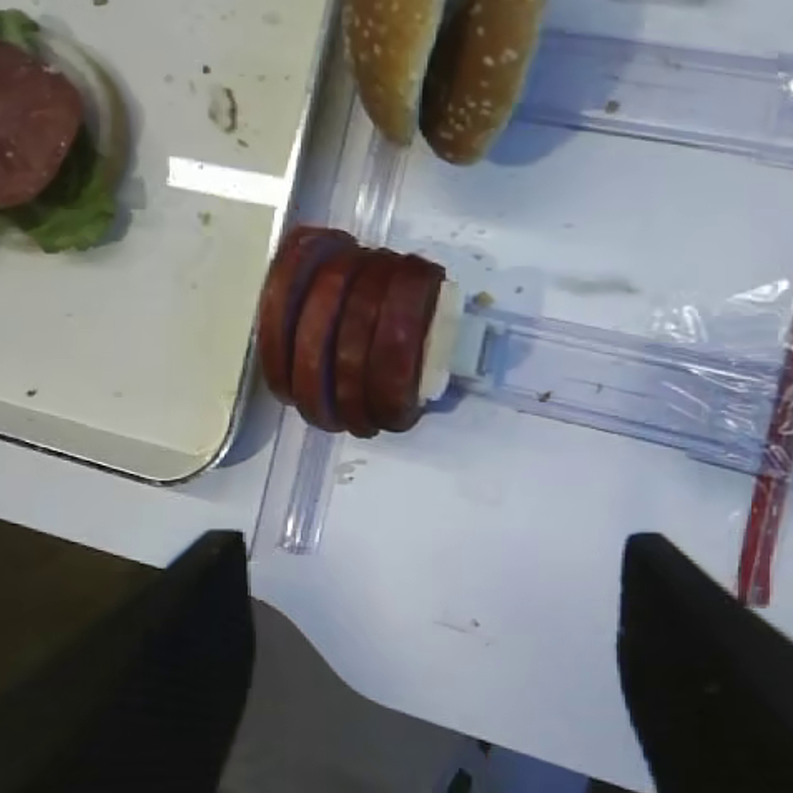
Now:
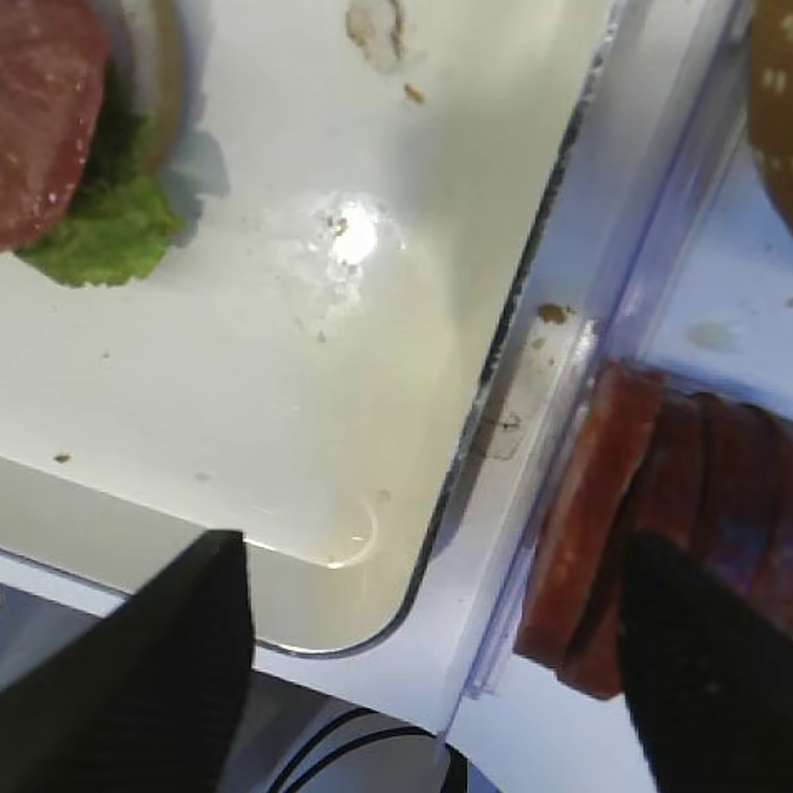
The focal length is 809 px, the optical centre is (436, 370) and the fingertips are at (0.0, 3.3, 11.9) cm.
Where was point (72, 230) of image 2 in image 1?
[55, 213]
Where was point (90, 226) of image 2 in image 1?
[65, 212]
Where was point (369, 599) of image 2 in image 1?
[211, 449]
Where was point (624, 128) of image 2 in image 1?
[352, 154]
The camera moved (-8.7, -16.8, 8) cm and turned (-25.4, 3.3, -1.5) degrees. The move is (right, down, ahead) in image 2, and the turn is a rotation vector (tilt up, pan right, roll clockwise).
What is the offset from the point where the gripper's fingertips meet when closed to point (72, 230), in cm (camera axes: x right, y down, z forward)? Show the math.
Match in image 1: (55, 213)
Lens distortion: small
With the camera's turn undone = (55, 213) rotated by (25.4, -3.3, 1.5) degrees = (-89, -256)
Parallax in y = -256 - 230 = -486 px
Pixels from centre = -256 - 370 = -626 px
Depth = (focal length * move down - pixels from centre * move ahead) / parallax = (809 * (-16.8) - (-626) * 8) / (-486) = (-13591.2 - (-5008)) / (-486) = -8583.2 / (-486) = 17.7 cm
Right of the camera = (x - centre x) * depth / focal length = (72 - 436) * 17.7 / 809 = -8.0 cm
Down from the camera = (y - centre y) * depth / focal length = (230 - 370) * 17.7 / 809 = -3.1 cm
Offset = (right, down, depth) - fingertips = (-8.0, -3.1, 17.7) - (0.0, 3.3, 11.9) = (-8.0, -6.4, 5.8) cm
Between the fingers? no
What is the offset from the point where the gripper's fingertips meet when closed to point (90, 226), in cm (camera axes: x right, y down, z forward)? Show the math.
Match in image 1: (65, 212)
Lens distortion: small
With the camera's turn undone = (65, 212) rotated by (25.4, -3.3, 1.5) degrees = (-76, -256)
Parallax in y = -256 - 226 = -482 px
Pixels from centre = -256 - 370 = -626 px
Depth = (focal length * move down - pixels from centre * move ahead) / parallax = (809 * (-16.8) - (-626) * 8) / (-482) = (-13591.2 - (-5008)) / (-482) = -8583.2 / (-482) = 17.8 cm
Right of the camera = (x - centre x) * depth / focal length = (90 - 436) * 17.8 / 809 = -7.6 cm
Down from the camera = (y - centre y) * depth / focal length = (226 - 370) * 17.8 / 809 = -3.2 cm
Offset = (right, down, depth) - fingertips = (-7.6, -3.2, 17.8) - (0.0, 3.3, 11.9) = (-7.6, -6.5, 5.9) cm
Between the fingers? no
